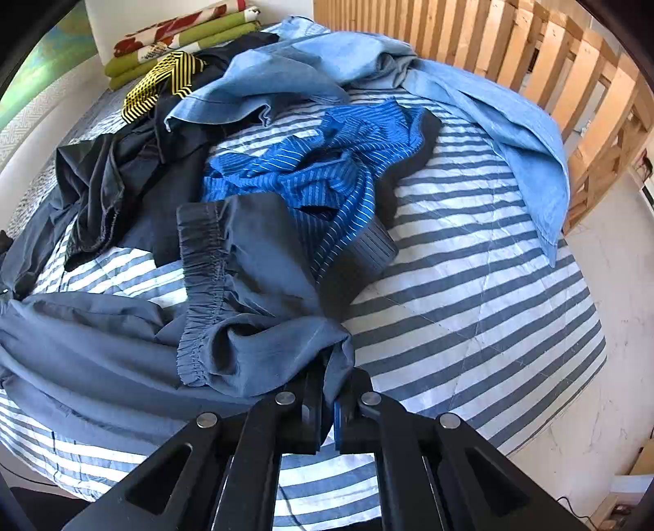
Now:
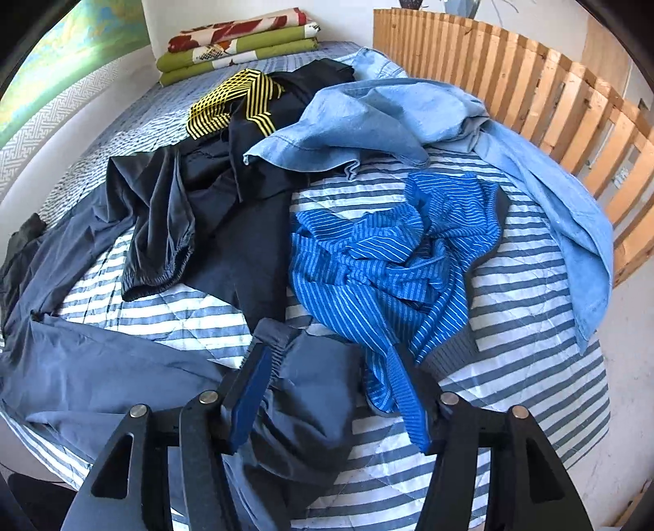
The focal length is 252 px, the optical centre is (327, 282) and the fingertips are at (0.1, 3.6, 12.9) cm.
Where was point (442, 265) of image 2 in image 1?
[345, 168]
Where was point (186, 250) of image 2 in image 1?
[113, 212]
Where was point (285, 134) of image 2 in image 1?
[195, 93]
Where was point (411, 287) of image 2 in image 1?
[309, 192]
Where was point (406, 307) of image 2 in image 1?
[308, 216]
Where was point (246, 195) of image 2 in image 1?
[168, 156]
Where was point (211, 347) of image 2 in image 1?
[133, 295]
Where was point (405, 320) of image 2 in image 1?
[308, 231]
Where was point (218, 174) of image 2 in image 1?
[144, 144]
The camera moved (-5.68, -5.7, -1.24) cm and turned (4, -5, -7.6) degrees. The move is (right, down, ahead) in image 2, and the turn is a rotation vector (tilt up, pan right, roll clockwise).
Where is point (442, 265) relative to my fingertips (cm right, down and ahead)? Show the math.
Match in image 1: (345, 168)
Lens distortion: too large to triangulate
Estimated depth ~ 19.7 cm
Right of the camera ~ 9.8 cm
Down from the camera ~ -1.5 cm
Offset = (right, down, depth) - fingertips = (9.8, -1.5, 19.7) - (0.1, 3.6, 12.9) = (9.7, -5.1, 6.8) cm
If I closed now, would that point be between the fingertips? no
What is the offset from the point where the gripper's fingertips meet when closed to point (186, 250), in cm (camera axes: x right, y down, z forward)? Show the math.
Match in image 1: (113, 212)
Lens distortion: too large to triangulate
Estimated depth ~ 23.7 cm
Right of the camera ~ -15.0 cm
Down from the camera ~ -3.4 cm
Offset = (right, down, depth) - fingertips = (-15.0, -3.4, 23.7) - (0.1, 3.6, 12.9) = (-15.1, -7.0, 10.8) cm
If I closed now, would that point be between the fingertips? no
